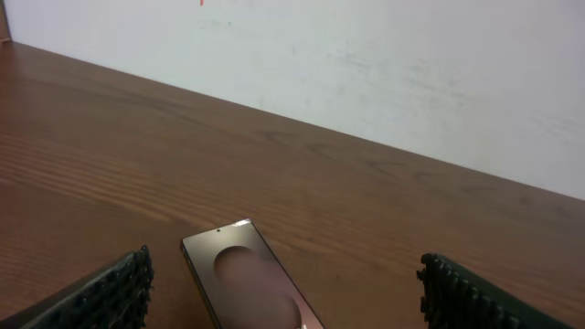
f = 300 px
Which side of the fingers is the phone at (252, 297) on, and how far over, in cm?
left 3.6 centimetres

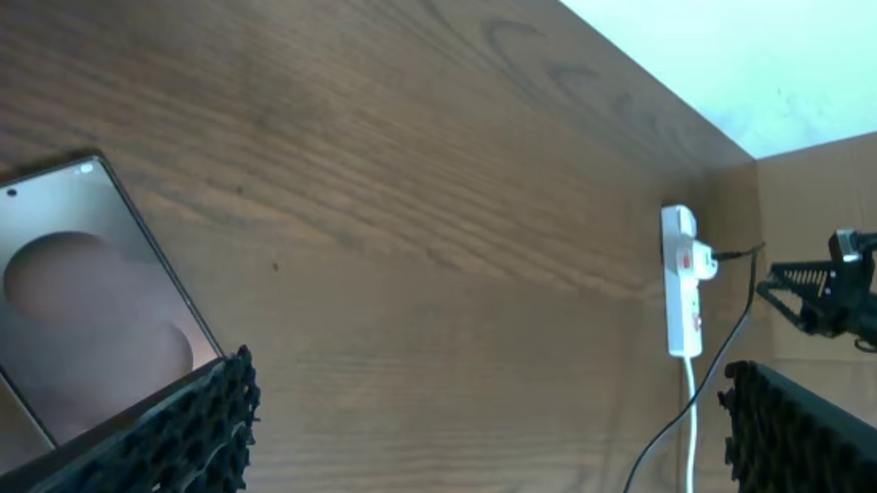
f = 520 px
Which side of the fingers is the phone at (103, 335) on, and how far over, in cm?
left 20.1 centimetres

